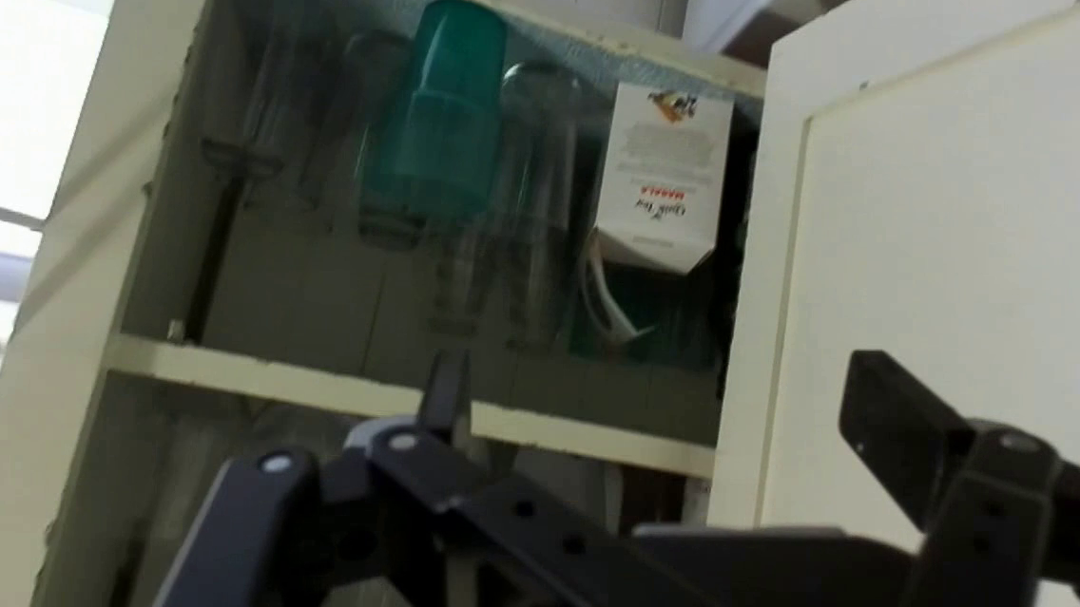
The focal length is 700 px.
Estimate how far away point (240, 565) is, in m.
0.087
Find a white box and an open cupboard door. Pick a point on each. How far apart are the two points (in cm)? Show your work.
White box: at (665, 176), depth ≈ 55.0 cm
Open cupboard door: at (954, 268), depth ≈ 34.8 cm
Difference across the image ≈ 13.2 cm
Depth difference = 55.0 - 34.8 = 20.2 cm
Distance = √(difference across the image² + depth difference²) = √(13.2² + 20.2²) = 24.1 cm
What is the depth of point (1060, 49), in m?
0.324
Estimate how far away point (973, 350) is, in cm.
32.8
